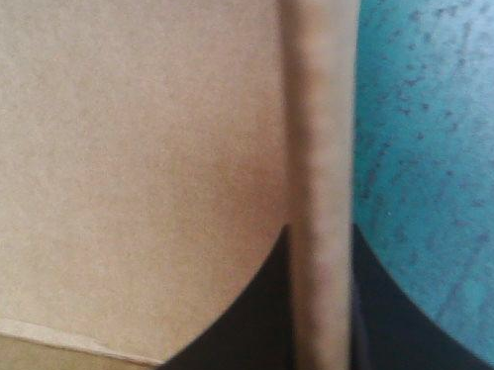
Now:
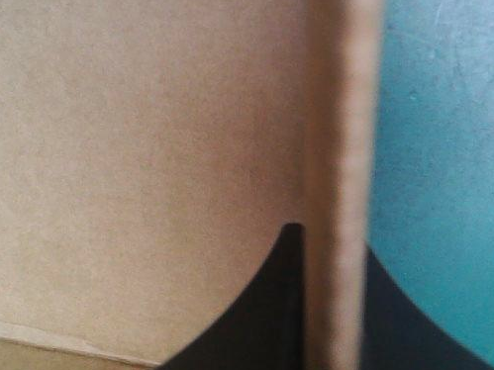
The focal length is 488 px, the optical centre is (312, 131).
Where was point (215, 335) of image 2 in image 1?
on the gripper
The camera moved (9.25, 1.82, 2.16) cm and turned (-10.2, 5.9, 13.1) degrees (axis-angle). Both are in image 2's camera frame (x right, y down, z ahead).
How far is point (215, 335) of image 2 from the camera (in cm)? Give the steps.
Match in image 1: it moves with the camera, so can't triangulate
Estimated depth: about 7.3 cm
